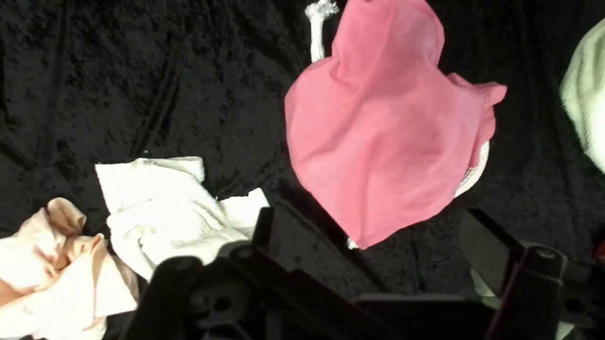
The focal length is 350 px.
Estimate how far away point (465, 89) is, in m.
0.307
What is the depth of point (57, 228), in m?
0.457
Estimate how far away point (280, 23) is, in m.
0.354
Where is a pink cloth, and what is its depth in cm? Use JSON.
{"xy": [387, 127], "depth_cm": 29.5}
